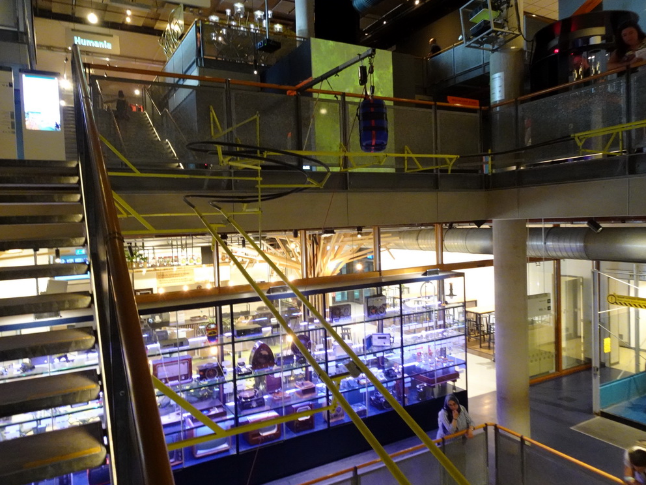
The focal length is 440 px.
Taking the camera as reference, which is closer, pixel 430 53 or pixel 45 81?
pixel 45 81

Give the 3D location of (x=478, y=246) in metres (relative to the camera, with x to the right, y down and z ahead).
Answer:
(3.08, 0.07, 8.75)

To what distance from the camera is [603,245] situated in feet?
22.4

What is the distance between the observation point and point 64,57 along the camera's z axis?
37.7 ft

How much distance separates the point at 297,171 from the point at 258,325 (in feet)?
8.08

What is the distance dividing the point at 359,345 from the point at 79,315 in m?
4.84

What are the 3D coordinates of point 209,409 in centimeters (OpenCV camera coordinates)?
(-161, 235, 624)

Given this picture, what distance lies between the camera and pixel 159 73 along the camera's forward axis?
15.5 ft

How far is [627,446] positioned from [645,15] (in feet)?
25.5

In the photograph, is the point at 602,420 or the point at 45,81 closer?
the point at 45,81

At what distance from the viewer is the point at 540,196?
647 cm

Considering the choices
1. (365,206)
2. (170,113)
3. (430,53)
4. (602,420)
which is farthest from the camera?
(430,53)

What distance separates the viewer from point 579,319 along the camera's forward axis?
36.4 feet

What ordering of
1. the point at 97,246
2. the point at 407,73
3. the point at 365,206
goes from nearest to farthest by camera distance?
the point at 97,246, the point at 365,206, the point at 407,73

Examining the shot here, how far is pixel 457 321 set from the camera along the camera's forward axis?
326 inches

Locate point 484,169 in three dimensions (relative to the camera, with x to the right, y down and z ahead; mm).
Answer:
(2623, -1188, 7178)

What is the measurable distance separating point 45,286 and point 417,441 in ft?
22.0

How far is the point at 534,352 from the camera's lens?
1030 cm

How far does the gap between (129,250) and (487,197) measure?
5621 mm

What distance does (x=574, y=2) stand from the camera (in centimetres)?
1026

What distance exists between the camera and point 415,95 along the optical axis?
34.5 feet

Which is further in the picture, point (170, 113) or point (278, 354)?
point (278, 354)

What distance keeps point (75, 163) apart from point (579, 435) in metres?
8.71
